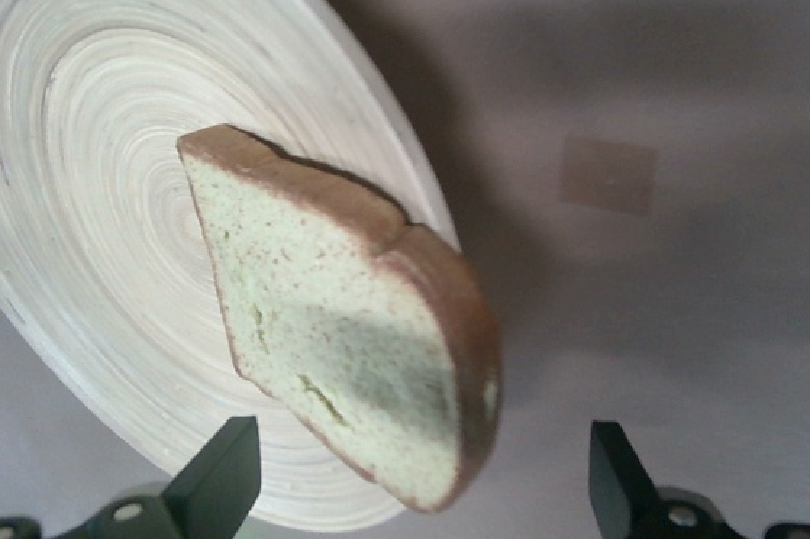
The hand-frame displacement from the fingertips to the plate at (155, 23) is 103mm to the left, 130mm up and 56mm forward.
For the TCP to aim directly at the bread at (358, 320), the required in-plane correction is 22mm to the left and 31mm up.
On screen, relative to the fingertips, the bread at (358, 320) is higher.
